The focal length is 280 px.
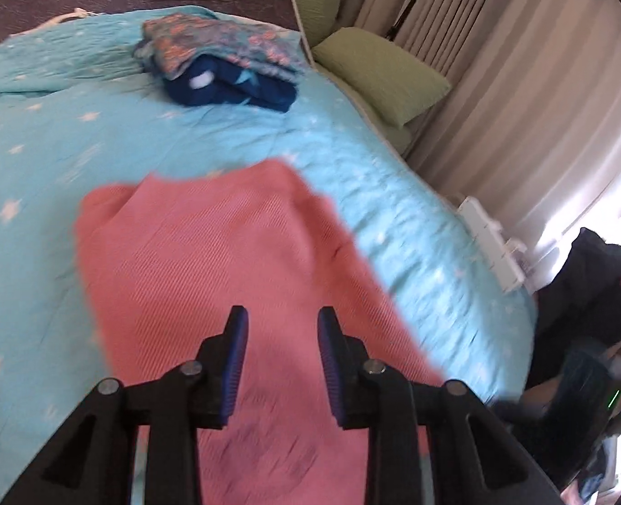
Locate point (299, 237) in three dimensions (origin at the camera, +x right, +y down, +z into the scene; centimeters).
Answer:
(-0.9, -1.1, 21.2)

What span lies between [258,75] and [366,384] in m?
0.350

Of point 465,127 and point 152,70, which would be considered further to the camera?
point 465,127

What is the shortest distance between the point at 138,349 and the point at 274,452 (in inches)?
3.77

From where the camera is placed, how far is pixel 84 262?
0.447 ft

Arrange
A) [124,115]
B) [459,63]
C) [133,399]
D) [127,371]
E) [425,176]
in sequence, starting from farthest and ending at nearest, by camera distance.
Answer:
[425,176]
[459,63]
[124,115]
[127,371]
[133,399]

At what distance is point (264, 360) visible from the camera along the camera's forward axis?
0.503 ft

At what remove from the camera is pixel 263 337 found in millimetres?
161

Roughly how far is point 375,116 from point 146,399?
886 mm

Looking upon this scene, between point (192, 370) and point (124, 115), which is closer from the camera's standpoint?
point (192, 370)

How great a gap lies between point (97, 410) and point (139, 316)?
0.096m

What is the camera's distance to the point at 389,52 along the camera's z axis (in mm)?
761

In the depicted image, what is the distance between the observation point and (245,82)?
0.973 ft

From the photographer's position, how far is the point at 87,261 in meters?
0.137

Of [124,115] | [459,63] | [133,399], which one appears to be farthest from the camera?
[459,63]

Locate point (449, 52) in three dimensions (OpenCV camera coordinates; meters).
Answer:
(0.540, -0.730, 0.750)

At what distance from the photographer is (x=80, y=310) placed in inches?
5.26

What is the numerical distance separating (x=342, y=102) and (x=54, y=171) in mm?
611

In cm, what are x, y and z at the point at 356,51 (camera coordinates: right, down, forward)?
(18.1, -70.7, 79.8)

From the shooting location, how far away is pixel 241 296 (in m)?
0.171

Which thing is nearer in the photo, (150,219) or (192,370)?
(192,370)

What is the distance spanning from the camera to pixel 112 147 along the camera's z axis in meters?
0.210

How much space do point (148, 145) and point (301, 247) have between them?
0.183 meters
